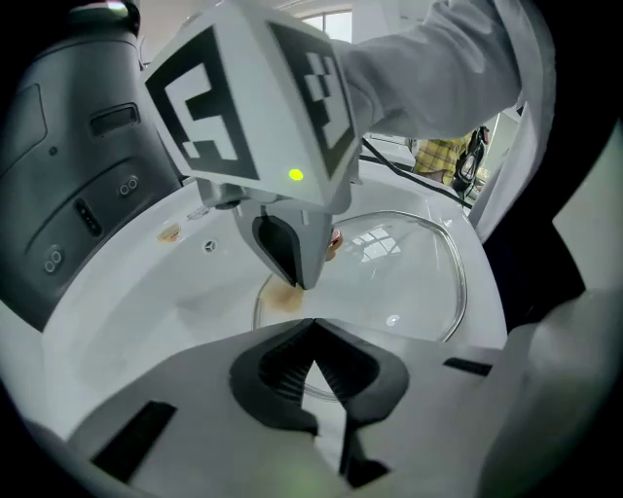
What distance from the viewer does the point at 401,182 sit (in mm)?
281

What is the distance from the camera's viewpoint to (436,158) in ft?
2.071

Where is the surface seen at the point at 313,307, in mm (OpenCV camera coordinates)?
(5, 110, 256)

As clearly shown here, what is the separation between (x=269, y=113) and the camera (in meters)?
0.041

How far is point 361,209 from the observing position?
333 millimetres

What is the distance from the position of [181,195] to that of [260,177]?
251 millimetres

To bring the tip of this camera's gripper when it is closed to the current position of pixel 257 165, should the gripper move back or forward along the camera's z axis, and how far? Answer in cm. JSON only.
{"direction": "back", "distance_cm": 5.1}

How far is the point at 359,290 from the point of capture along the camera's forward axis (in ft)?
0.886

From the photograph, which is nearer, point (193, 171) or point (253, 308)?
point (193, 171)

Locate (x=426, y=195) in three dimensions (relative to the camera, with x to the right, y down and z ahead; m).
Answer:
(0.245, -0.110, 0.256)

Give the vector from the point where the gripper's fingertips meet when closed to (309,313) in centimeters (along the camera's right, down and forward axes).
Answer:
(-1.2, 6.3, 13.6)

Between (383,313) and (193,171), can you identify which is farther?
(383,313)

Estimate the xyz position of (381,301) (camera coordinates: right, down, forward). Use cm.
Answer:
(12.6, 9.7, 24.3)

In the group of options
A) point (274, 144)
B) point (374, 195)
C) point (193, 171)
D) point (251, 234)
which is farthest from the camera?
point (374, 195)

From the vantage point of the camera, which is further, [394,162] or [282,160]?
[394,162]

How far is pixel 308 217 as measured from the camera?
0.380 feet

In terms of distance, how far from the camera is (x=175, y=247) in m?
0.152

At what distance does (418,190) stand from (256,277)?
0.393m

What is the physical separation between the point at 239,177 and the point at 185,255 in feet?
0.567

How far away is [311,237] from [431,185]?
0.338 meters

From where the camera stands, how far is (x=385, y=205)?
0.304m

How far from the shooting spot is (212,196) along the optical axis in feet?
0.307

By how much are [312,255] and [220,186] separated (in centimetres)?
9.3

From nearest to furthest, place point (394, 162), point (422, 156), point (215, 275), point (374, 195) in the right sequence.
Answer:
point (215, 275)
point (374, 195)
point (394, 162)
point (422, 156)

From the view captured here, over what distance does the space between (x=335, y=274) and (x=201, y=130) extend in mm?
297

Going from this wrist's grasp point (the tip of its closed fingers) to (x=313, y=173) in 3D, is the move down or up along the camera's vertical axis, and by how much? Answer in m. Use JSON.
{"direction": "up", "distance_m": 0.083}

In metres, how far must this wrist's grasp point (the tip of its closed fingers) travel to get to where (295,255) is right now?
0.059
